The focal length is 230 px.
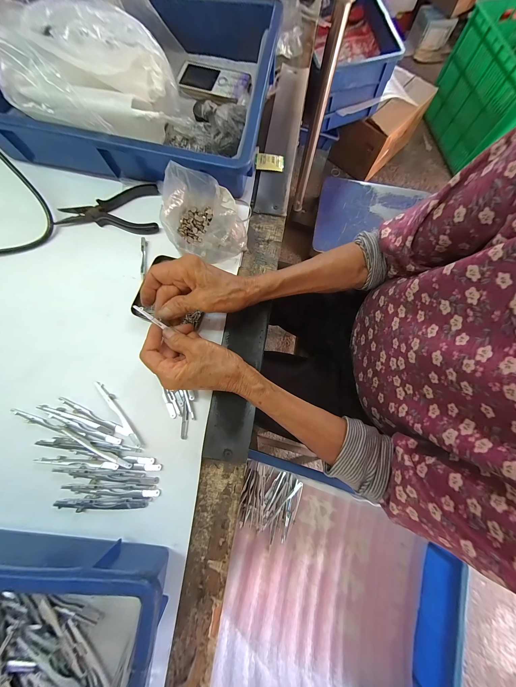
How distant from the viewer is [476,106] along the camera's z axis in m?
1.097

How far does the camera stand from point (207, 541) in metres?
0.254

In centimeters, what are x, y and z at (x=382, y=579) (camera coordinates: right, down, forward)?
(21.9, 41.5, 40.2)

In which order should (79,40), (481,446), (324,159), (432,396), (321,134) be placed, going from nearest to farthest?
(481,446)
(432,396)
(79,40)
(321,134)
(324,159)

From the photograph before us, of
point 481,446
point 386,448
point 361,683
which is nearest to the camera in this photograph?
point 481,446

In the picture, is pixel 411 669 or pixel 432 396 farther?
pixel 411 669

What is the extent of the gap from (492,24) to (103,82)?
1779 millimetres

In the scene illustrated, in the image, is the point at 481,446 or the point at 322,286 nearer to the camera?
the point at 481,446

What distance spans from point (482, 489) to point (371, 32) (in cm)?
161.5

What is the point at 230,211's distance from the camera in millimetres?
326

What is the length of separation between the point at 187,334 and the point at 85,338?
0.174m

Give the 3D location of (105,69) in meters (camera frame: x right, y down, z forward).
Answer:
(-0.201, -0.361, 0.301)

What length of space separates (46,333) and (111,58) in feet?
1.228

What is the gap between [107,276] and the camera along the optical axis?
34.2cm

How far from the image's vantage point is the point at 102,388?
295 millimetres

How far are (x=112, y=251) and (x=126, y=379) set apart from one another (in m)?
0.200

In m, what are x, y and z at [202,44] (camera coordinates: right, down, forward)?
(-0.096, -0.518, 0.396)

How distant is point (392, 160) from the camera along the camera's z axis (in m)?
1.289

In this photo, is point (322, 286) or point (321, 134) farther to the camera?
point (321, 134)

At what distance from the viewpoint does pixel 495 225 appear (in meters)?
0.192

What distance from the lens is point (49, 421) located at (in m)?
0.283

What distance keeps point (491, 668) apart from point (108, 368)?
1.629 metres

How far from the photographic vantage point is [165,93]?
33.2cm
